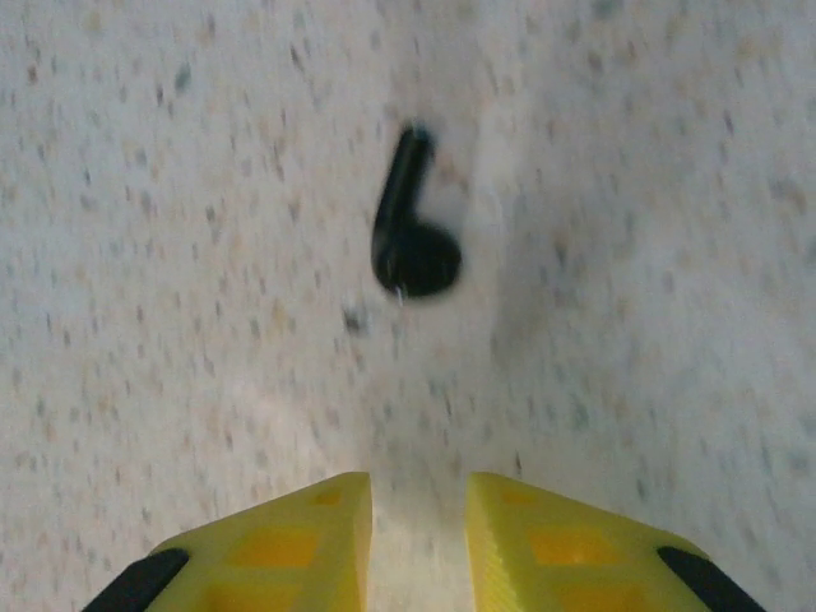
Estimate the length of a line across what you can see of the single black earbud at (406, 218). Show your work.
True span ≈ 2.6 cm
Opposite edges: (392, 161), (425, 296)
Apparent span = sqrt((425 - 392)^2 + (296 - 161)^2) = 139 px
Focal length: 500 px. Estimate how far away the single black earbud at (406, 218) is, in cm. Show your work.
Depth = focal length * true span / apparent span = 500 * 2.6 / 139 = 9.4 cm
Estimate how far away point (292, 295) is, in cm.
10.6
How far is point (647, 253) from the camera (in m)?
0.088
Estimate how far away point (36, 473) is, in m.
0.130
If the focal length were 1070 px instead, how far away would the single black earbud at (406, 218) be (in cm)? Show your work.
Depth = focal length * true span / apparent span = 1070 * 2.6 / 139 = 20.0 cm
